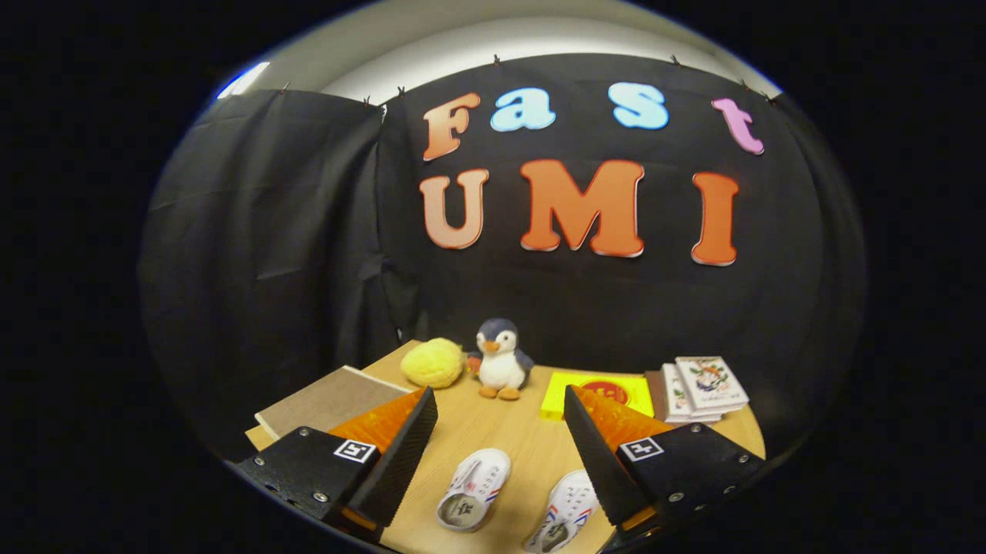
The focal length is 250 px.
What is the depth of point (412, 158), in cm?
92.2
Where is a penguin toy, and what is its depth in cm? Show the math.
Position in the image: (501, 360)
Edges: (481, 359), (529, 358)
Apparent size = √((529 - 481)² + (359 - 358)²) = 48 px
Actual size ≈ 11.7 cm
Depth = focal length · actual size / apparent size = 250 · 11.7 / 48 = 60.9 cm
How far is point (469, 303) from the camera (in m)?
0.951
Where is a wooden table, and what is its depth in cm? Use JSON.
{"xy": [508, 431], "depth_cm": 44.5}
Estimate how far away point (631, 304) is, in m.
0.665
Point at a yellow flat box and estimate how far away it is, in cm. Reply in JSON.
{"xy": [557, 394], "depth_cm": 51.4}
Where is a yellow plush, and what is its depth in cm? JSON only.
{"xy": [434, 362], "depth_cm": 58.9}
